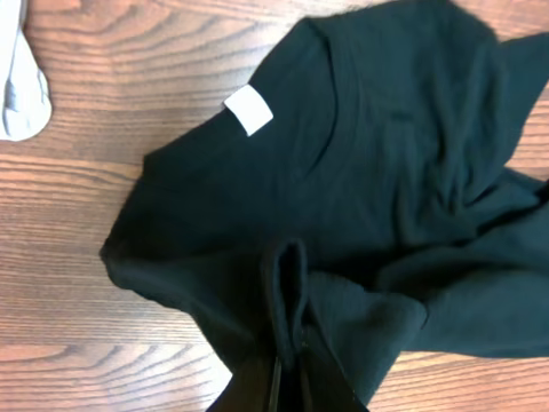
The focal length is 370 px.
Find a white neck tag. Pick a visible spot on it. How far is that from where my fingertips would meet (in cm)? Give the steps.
Where the fingertips would meet: pixel (288, 338), depth ≈ 9.5 cm
White neck tag: pixel (246, 103), depth ≈ 30.4 cm
Forward = object depth − fingertip depth = 30.4 − 9.5 = 20.9 cm
Right of the fingertips ≈ -3.6 cm
Down from the fingertips ≈ -11.8 cm
Distance = √(forward² + right² + down²) = √(20.9² + (-3.6)² + (-11.8)²) = 24.3 cm
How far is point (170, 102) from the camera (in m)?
0.30
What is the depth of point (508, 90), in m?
0.33
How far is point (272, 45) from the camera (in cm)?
30.4
